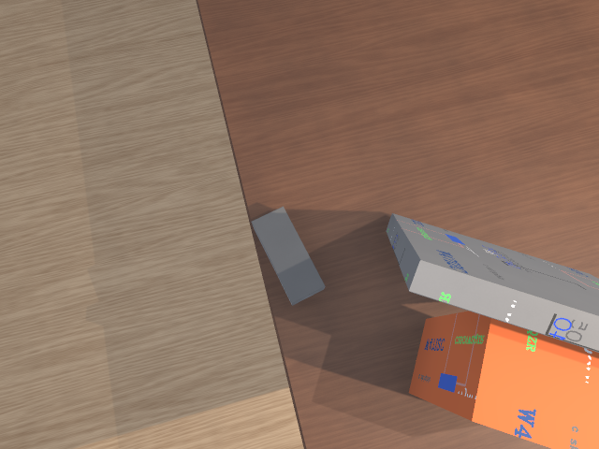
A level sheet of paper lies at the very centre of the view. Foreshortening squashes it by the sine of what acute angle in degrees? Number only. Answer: 74
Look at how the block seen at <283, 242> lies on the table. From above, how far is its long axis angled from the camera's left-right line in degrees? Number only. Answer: 63
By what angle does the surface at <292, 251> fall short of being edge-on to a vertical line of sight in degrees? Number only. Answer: 90
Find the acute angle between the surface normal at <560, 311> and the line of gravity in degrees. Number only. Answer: 27
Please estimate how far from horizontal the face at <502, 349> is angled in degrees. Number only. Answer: 0
